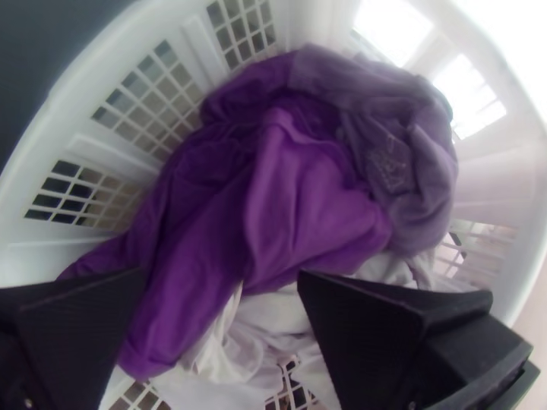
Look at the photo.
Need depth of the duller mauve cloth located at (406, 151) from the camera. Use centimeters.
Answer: 24.3cm.
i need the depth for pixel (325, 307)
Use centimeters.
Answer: 8.9cm.
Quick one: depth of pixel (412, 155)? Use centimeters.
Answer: 24.0cm.
